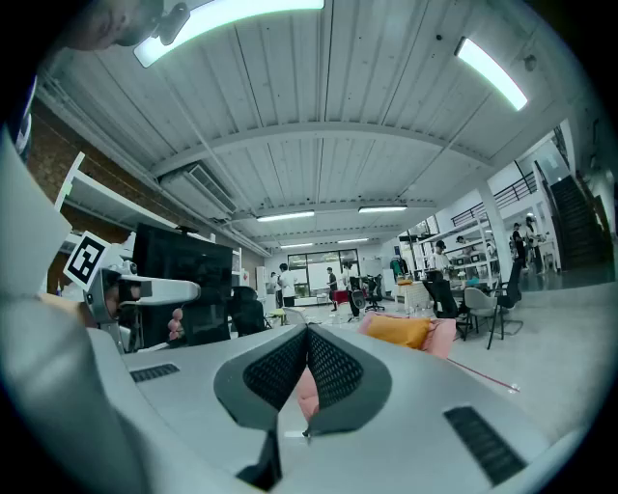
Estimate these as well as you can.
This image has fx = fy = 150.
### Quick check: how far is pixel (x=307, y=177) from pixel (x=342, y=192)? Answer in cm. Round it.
91 centimeters

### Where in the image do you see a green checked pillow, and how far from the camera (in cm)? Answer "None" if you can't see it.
None

